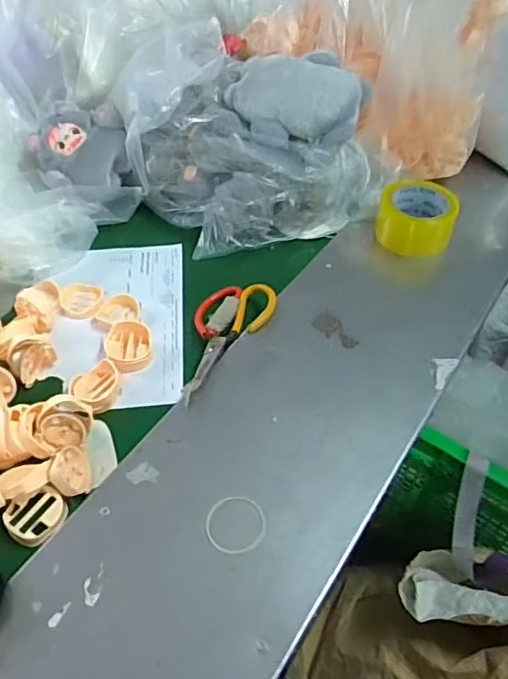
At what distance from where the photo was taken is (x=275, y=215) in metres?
0.86

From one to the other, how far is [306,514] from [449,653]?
1.334 feet

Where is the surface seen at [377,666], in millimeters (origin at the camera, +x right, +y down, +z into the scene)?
(177, 470, 820)

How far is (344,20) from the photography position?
2.726ft

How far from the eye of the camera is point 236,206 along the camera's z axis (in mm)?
818

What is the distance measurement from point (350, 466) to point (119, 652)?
263mm

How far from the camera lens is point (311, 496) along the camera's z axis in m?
0.55

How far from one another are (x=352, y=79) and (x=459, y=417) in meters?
0.50

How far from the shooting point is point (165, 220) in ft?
2.91

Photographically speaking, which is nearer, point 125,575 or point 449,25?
point 125,575

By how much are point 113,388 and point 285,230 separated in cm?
38.3

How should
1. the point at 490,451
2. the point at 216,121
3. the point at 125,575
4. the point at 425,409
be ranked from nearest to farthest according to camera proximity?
the point at 125,575, the point at 425,409, the point at 490,451, the point at 216,121

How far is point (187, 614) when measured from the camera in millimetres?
490

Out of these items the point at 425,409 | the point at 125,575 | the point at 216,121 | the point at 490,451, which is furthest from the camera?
the point at 216,121

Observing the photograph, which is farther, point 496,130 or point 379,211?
point 496,130

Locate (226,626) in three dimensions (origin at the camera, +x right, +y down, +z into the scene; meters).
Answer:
(-0.023, 0.243, 0.484)

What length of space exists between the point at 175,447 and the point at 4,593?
0.20m

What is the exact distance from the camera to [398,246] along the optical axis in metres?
0.80

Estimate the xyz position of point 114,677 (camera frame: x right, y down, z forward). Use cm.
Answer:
(-11.3, 27.4, 46.3)

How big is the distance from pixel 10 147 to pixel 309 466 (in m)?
0.69

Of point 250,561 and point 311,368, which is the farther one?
point 311,368

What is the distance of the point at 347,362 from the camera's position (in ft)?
2.15

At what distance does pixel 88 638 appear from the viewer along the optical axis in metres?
0.48
